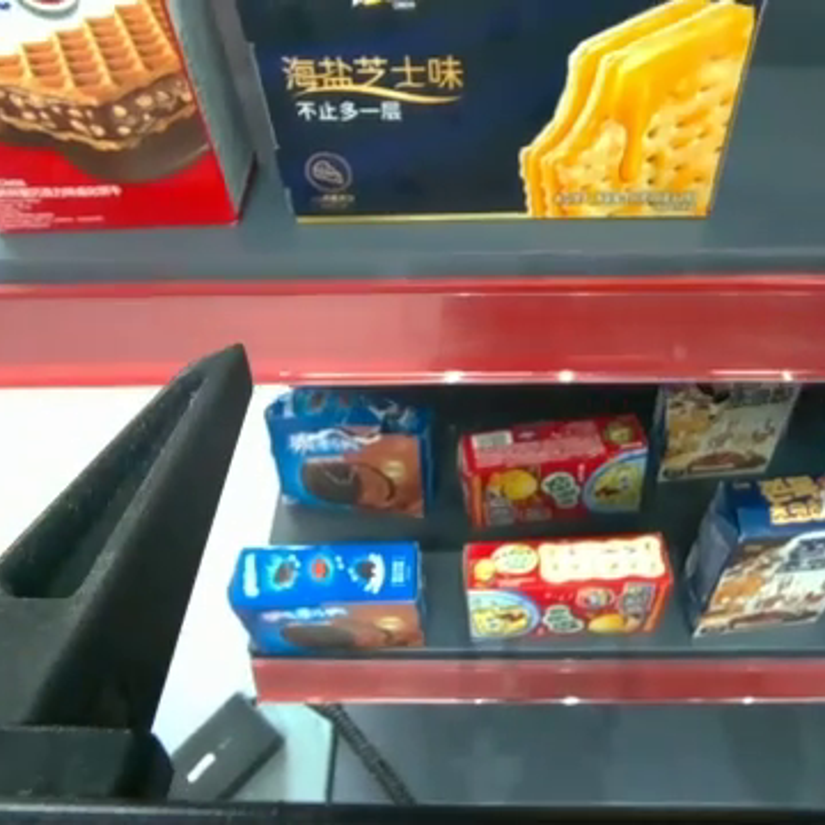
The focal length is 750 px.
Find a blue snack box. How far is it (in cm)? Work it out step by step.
Location: (326, 596)
Endpoints: (230, 602), (418, 595)
Size in the image = sqrt((418 - 230)^2 + (602 - 595)^2) = 188 px
Actual size ≈ 13.2 cm
Depth = focal length * actual size / size in the image = 750 * 13.2 / 188 = 52.7 cm
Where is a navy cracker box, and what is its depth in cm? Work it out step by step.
Location: (464, 106)
Endpoints: (266, 110), (732, 110)
Size in the image = 732 - 266 = 466 px
Actual size ≈ 15.3 cm
Depth = focal length * actual size / size in the image = 750 * 15.3 / 466 = 24.6 cm
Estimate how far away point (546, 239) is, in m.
0.27
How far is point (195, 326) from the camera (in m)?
0.27
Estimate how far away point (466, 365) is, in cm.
28.1
